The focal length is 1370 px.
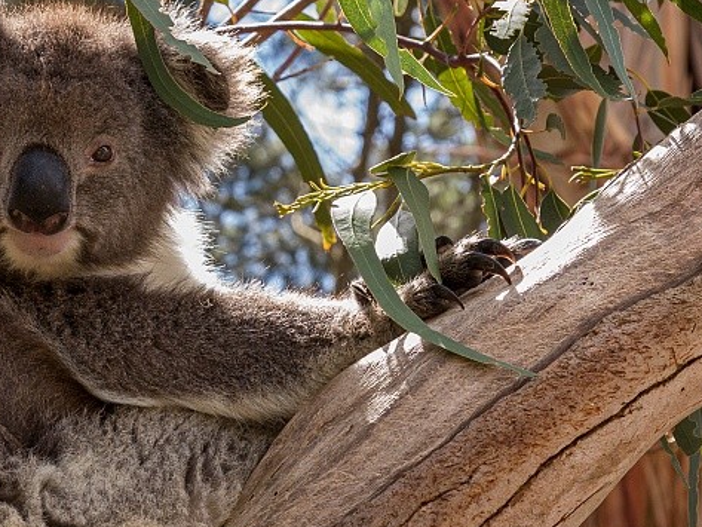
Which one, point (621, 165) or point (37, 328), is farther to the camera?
point (621, 165)

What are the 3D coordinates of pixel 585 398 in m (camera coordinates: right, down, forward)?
(0.35, 0.20, 2.08)

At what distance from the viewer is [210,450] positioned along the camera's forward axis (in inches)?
96.5

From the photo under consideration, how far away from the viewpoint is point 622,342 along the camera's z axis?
2.09m

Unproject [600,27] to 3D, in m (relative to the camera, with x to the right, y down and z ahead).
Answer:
(0.38, -0.37, 2.18)

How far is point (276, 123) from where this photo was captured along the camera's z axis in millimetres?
3106

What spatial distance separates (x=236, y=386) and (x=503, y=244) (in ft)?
1.81

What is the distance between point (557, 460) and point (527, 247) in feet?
1.41

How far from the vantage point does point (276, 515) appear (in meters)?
2.11

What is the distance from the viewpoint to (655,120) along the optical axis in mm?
3074

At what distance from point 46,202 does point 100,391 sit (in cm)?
37

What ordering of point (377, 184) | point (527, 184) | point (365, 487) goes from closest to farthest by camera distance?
point (365, 487)
point (377, 184)
point (527, 184)

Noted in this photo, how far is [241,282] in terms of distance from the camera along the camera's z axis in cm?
287

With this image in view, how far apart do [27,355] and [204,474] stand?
0.48 meters

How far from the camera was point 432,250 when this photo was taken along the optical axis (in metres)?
2.27

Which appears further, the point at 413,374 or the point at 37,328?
the point at 37,328

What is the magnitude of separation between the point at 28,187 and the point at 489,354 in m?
0.98

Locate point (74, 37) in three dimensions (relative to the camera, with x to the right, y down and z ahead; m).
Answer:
(-0.59, -0.48, 2.89)

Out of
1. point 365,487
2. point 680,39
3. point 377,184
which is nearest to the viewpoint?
point 365,487

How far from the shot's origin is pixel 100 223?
2.79 metres

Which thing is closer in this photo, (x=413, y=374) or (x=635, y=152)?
(x=413, y=374)

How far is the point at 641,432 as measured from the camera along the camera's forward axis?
7.02ft

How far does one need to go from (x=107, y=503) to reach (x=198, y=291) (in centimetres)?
52
